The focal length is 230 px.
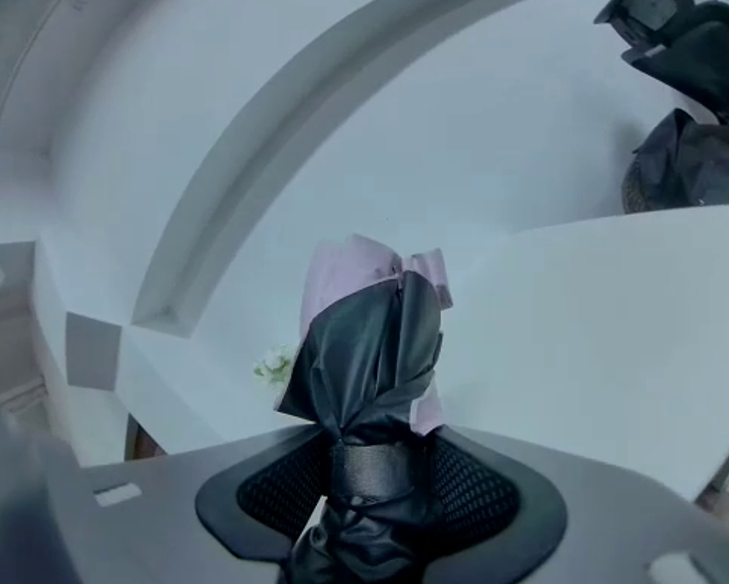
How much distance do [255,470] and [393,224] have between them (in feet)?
1.99

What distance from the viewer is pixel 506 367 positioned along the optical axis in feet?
0.85

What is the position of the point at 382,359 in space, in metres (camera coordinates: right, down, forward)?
(0.008, 0.029, 0.095)

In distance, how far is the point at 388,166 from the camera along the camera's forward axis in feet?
1.93

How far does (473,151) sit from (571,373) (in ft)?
2.03

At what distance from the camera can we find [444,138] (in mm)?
559

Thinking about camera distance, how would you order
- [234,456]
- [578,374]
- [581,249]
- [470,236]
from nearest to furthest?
[234,456]
[578,374]
[581,249]
[470,236]

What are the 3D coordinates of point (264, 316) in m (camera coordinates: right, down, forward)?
(-0.310, 0.071, 0.678)

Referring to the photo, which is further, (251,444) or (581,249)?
(581,249)

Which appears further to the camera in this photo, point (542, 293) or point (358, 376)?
point (542, 293)

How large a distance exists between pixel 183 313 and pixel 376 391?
0.92 metres

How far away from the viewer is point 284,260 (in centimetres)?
65.0

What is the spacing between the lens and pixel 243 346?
2.299ft

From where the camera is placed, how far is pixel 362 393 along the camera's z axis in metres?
0.09

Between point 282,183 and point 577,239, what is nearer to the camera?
point 577,239

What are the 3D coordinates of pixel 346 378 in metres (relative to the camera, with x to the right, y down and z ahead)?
(-0.008, 0.037, 0.094)

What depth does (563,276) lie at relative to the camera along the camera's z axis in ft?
0.92

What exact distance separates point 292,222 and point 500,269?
56.5 centimetres

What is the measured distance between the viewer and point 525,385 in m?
0.21

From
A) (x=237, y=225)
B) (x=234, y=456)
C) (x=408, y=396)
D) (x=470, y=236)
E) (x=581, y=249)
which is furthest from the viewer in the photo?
(x=237, y=225)

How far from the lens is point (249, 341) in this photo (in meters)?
0.70

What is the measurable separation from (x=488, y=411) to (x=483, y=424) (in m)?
0.02

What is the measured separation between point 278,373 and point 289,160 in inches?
23.34
